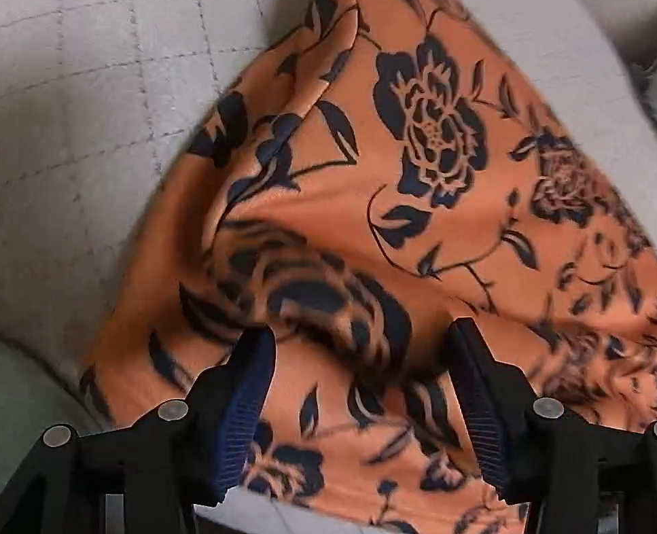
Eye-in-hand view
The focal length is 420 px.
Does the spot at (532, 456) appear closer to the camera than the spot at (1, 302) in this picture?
Yes.
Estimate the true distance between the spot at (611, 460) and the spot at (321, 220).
9.5 centimetres.
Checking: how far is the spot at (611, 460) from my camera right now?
6.3 centimetres.
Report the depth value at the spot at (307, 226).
11.6 centimetres.
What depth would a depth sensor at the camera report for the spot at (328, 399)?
10.7 centimetres.
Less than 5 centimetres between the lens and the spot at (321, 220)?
No.
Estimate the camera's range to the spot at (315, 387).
10.6 centimetres.
